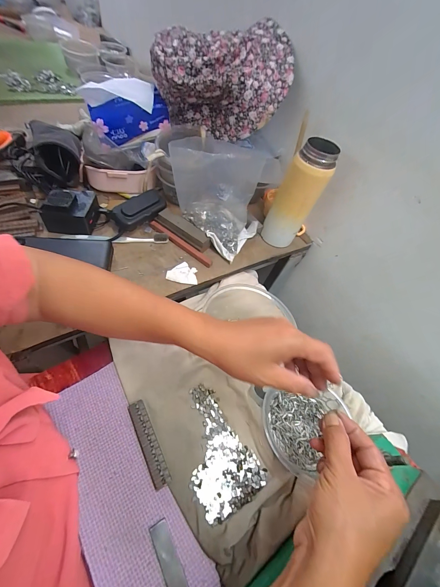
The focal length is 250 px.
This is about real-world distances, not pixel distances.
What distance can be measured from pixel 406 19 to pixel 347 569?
0.690m

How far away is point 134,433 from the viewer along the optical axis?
317 millimetres

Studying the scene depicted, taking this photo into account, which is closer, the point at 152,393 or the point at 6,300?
the point at 6,300

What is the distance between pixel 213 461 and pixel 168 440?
61mm

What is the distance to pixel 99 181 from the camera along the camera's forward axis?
48.5 centimetres

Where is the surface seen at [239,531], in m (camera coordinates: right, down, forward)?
(0.019, 0.254, 0.274)

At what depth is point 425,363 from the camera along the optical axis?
44.9cm

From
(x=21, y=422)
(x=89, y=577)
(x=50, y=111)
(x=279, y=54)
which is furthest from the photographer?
(x=50, y=111)

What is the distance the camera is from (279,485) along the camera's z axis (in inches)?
12.28

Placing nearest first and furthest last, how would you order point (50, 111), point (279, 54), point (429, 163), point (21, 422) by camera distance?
1. point (21, 422)
2. point (429, 163)
3. point (279, 54)
4. point (50, 111)

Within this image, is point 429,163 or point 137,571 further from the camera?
point 429,163

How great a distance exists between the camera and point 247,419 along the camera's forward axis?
352mm

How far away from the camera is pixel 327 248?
538mm

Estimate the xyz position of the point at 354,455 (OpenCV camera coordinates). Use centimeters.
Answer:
(12.7, 15.4, 24.9)

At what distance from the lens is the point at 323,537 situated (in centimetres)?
19.3

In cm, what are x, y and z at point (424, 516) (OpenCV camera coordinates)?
(21.2, 23.3, 27.9)

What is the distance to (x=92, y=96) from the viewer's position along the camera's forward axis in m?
0.421

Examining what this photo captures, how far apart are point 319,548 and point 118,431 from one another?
23.7 centimetres

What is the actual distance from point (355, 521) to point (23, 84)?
1176 millimetres

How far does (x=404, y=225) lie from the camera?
41.1 centimetres

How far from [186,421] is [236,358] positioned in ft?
0.550

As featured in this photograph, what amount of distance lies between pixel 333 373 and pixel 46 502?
297 mm

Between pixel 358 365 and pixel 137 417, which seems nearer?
pixel 137 417
